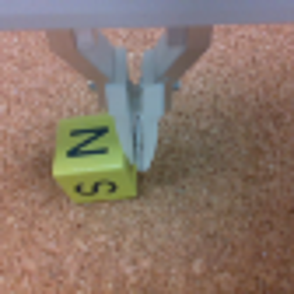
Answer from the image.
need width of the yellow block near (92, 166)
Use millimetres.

35

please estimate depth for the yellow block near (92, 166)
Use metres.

0.171

